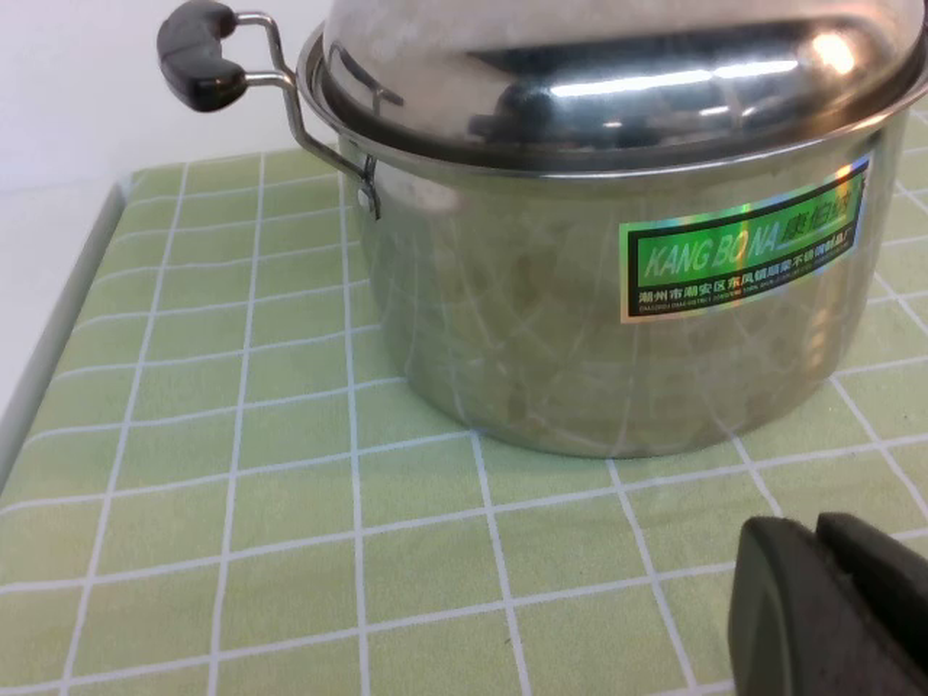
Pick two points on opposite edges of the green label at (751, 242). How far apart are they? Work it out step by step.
Real size ≈ 8.0 cm
Opposite edges: (620, 280), (861, 211)
Apparent size = √((861 − 620)² + (280 − 211)²) = 251 px
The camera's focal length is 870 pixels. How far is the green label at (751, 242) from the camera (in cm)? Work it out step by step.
Distance from the camera = focal length × real size ÷ apparent size = 870 × 8.0 ÷ 251 = 27.7 cm
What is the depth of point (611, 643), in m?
0.28
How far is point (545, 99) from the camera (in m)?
0.25
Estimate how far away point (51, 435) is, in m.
0.39
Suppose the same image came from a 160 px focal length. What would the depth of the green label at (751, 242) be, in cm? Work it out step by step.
Distance from the camera = focal length × real size ÷ apparent size = 160 × 8.0 ÷ 251 = 5.1 cm
